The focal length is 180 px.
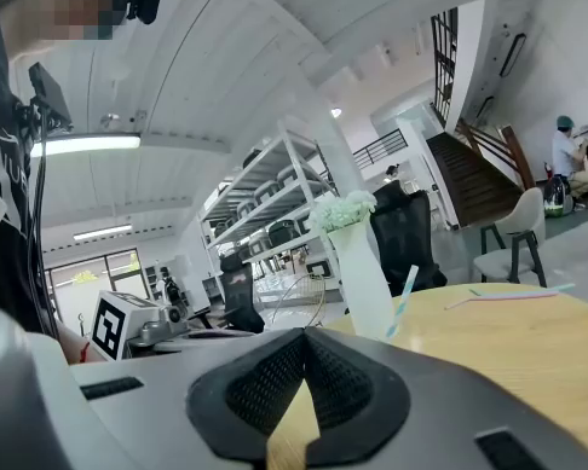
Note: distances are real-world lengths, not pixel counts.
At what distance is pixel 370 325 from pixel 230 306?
1.716m

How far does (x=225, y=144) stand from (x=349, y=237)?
9.826 ft

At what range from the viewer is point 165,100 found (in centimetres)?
149.5

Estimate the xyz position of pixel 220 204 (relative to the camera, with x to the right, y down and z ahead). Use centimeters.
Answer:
(-92.7, -38.3, 223.1)

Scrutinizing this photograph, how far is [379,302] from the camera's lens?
30.4cm

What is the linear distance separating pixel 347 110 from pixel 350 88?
866 millimetres

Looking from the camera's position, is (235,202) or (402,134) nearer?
(235,202)

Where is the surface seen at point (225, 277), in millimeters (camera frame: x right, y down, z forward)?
(-727, 446, 1859)

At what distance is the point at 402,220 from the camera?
1067 millimetres

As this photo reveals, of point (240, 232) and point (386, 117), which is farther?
point (386, 117)

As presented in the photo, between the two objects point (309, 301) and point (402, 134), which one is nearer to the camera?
point (309, 301)

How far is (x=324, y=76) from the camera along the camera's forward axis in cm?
166.6

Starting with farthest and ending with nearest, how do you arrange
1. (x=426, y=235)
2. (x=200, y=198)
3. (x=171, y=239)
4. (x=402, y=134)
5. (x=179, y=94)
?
(x=402, y=134)
(x=171, y=239)
(x=200, y=198)
(x=179, y=94)
(x=426, y=235)

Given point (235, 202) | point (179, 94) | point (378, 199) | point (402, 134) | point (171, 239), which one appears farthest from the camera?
point (402, 134)

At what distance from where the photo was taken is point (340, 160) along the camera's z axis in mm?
1610

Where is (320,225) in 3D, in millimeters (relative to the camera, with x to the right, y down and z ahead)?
(52, -19, 362)

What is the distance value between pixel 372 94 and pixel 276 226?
7.139 meters

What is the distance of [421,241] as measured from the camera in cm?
95.0

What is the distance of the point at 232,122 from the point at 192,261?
165.70 inches

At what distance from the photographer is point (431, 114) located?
192.86 inches

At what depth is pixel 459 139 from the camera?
3.563 m

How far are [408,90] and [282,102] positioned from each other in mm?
6181

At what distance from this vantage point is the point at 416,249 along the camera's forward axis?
0.984m
